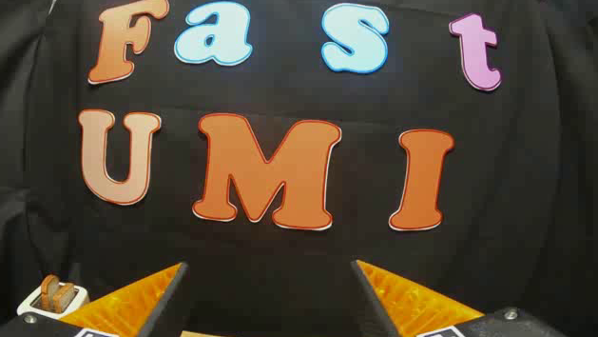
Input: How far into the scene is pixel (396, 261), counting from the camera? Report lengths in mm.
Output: About 790 mm.
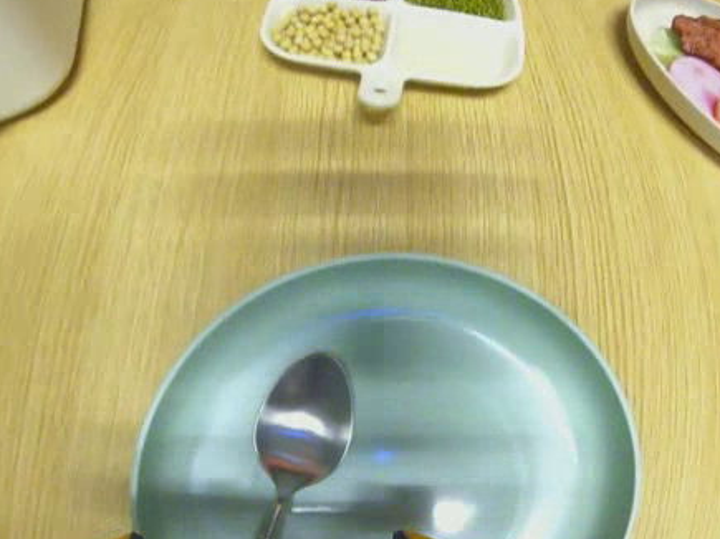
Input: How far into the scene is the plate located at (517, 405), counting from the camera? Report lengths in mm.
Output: About 222 mm.
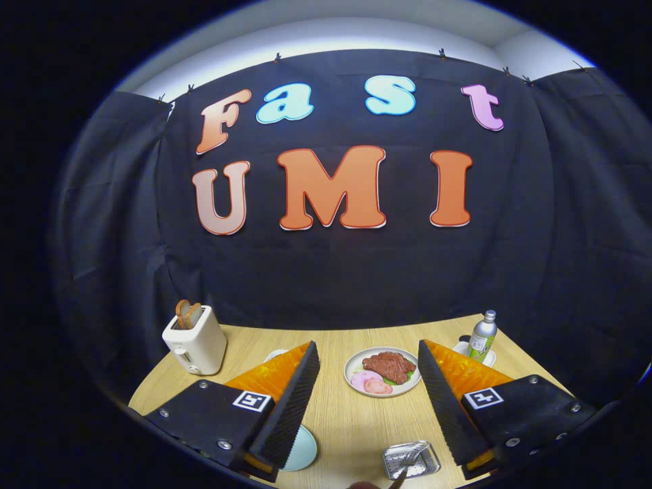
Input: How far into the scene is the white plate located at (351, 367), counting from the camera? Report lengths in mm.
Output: About 503 mm.
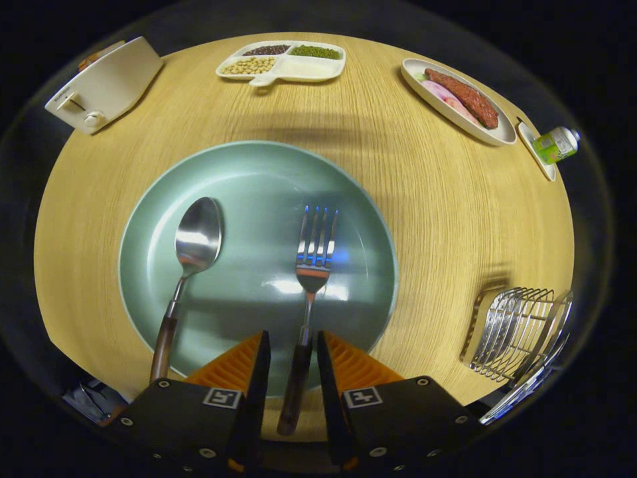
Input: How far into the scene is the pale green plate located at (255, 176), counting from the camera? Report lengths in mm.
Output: About 156 mm.
